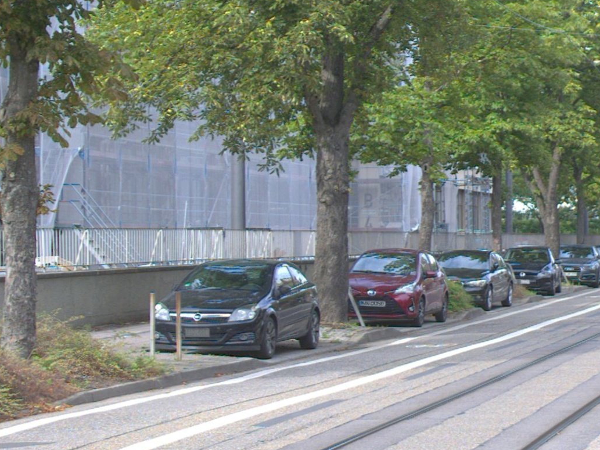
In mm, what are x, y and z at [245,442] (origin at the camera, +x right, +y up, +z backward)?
(-418, -1659, -15264)

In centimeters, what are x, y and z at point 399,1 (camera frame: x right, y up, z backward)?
(166, 372, -3336)

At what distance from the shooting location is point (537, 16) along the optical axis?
4453cm

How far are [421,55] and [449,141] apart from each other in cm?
491

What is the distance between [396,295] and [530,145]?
604 inches

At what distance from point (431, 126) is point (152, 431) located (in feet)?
101

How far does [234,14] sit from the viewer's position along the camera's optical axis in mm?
30490

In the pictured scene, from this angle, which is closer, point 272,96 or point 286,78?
point 286,78

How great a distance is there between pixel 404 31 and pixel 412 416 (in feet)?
58.0

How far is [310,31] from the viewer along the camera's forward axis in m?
29.9

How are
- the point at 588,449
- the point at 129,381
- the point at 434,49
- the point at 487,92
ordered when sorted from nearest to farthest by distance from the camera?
the point at 588,449, the point at 129,381, the point at 434,49, the point at 487,92

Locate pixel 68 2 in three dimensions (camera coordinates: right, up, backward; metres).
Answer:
(-2.46, 2.35, -21.37)

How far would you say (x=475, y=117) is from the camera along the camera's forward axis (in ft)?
152

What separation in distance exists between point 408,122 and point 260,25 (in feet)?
41.5

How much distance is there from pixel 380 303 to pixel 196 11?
31.2 feet

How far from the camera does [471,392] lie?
20154mm

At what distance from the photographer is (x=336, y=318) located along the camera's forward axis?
34.5 meters

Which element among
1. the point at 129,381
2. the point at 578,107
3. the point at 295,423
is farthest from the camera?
the point at 578,107

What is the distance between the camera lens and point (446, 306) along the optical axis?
3928 centimetres

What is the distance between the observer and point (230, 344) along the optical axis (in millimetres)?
28046

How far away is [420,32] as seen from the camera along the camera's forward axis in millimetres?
38048

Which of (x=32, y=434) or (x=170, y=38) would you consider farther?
(x=170, y=38)

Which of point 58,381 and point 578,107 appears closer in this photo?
point 58,381
